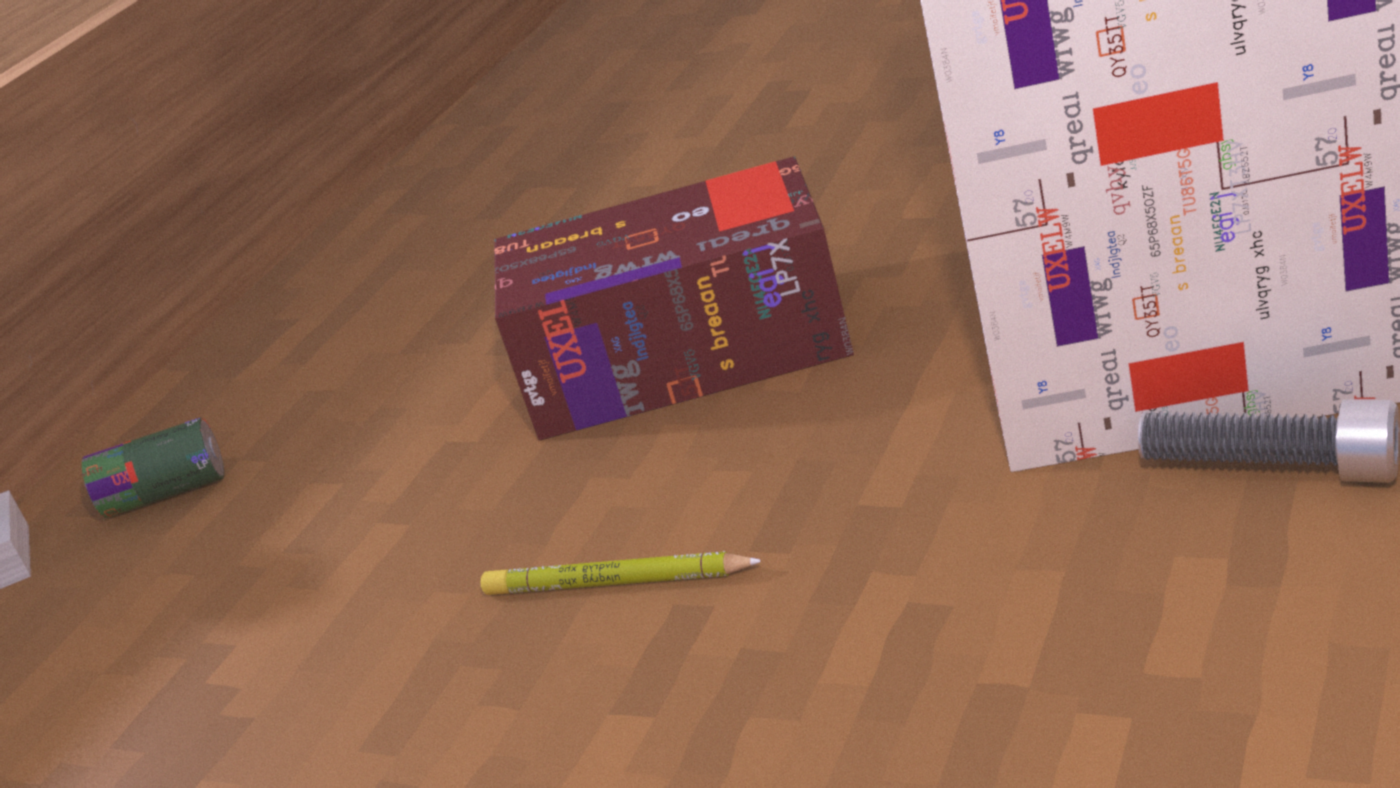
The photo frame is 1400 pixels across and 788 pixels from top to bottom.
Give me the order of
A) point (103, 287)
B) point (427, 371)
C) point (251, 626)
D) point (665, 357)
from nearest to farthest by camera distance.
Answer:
1. point (251, 626)
2. point (665, 357)
3. point (427, 371)
4. point (103, 287)

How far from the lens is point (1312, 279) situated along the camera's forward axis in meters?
0.659

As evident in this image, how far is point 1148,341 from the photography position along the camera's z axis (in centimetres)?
67.7

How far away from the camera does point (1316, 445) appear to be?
2.132ft

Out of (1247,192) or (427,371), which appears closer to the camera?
(1247,192)

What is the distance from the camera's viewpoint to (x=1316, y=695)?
567 millimetres

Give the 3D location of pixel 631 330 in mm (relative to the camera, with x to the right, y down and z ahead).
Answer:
(-32, -30, 803)

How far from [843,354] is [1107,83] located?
23.4 cm

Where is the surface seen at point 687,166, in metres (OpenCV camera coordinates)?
(-0.008, -0.140, 1.062)

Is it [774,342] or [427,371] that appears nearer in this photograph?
[774,342]

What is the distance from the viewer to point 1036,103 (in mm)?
626

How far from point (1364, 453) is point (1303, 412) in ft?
0.194

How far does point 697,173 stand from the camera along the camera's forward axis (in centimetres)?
105.0

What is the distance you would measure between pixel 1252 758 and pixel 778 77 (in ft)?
2.277

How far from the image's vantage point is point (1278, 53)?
0.613 metres

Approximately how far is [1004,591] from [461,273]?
46.6cm

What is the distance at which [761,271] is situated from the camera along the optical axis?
2.607ft
